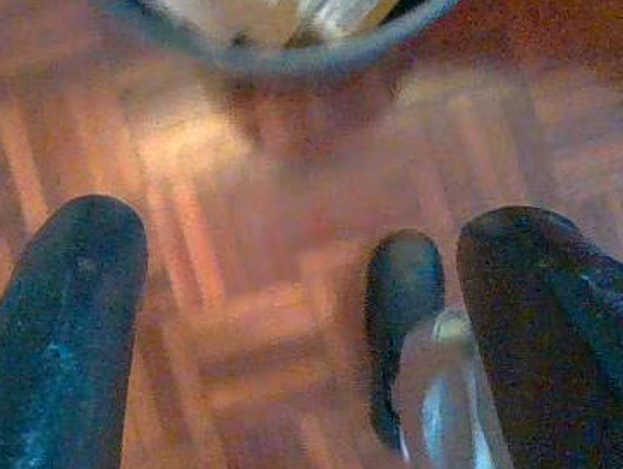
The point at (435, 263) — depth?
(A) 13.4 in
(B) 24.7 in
B
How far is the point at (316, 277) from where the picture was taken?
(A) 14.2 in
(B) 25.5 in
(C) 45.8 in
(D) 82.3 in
B
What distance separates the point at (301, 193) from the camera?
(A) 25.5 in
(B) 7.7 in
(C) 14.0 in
A
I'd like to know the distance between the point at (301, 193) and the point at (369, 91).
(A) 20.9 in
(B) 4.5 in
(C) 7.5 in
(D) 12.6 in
B
